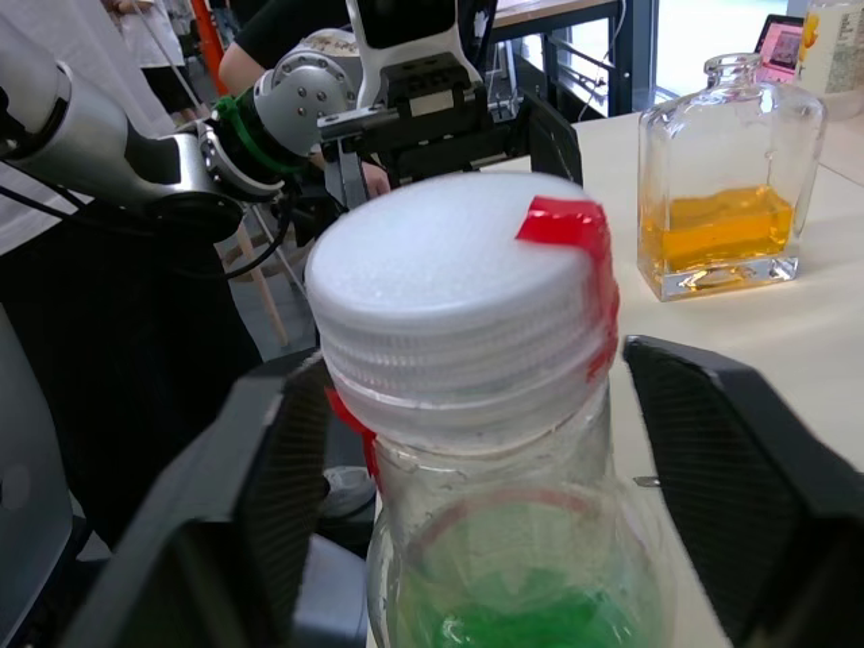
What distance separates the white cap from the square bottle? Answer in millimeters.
328
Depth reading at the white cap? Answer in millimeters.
62
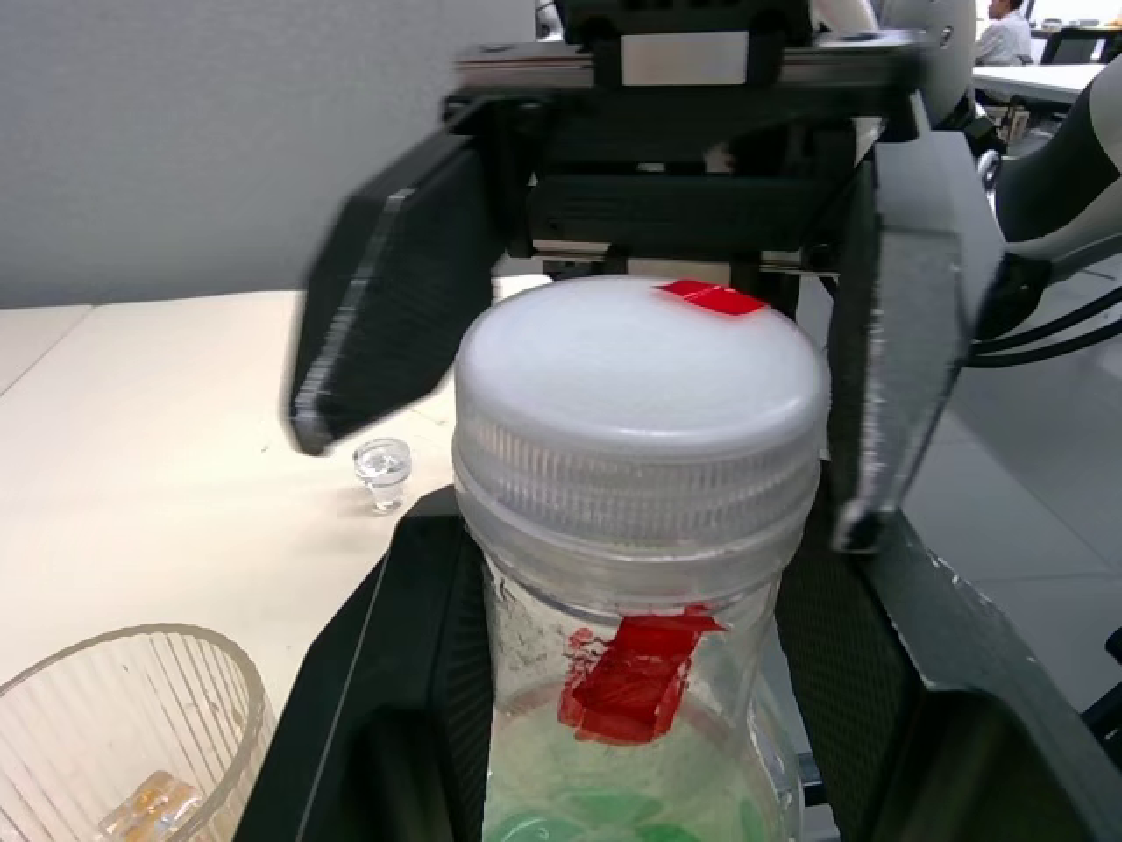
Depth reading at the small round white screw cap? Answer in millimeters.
59
